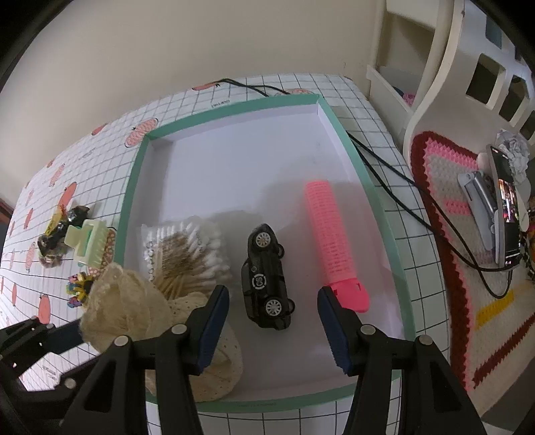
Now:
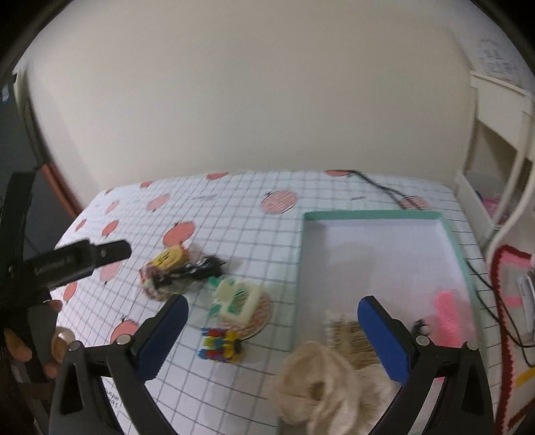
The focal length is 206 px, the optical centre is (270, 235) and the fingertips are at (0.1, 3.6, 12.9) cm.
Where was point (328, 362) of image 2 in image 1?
[128, 285]
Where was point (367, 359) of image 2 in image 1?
[190, 285]
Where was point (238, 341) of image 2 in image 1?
[90, 282]
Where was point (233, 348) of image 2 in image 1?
[83, 290]
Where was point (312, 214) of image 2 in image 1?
[154, 132]
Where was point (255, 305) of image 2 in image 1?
[96, 242]
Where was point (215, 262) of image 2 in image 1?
[80, 211]
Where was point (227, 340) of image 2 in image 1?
[76, 283]
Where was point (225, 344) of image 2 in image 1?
[74, 288]
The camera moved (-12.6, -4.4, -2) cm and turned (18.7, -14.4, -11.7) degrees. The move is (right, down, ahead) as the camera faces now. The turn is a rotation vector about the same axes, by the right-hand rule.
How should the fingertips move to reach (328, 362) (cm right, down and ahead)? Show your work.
Match in image 1: (128, 285)
Lens distortion: too large to triangulate
Estimated depth ≈ 13.9 cm
Right of the camera ≈ 4.7 cm
Down from the camera ≈ 10.3 cm
Offset = (right, down, depth) - fingertips = (4.7, 10.3, 13.9) - (0.1, 3.6, 12.9) = (4.6, 6.7, 1.0) cm
Between the fingers? no
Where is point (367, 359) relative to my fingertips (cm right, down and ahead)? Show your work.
Match in image 1: (190, 285)
Lens distortion: too large to triangulate
Estimated depth ≈ 14.8 cm
Right of the camera ≈ 8.8 cm
Down from the camera ≈ 11.3 cm
Offset = (right, down, depth) - fingertips = (8.8, 11.3, 14.8) - (0.1, 3.6, 12.9) = (8.7, 7.7, 1.9) cm
Between the fingers? no
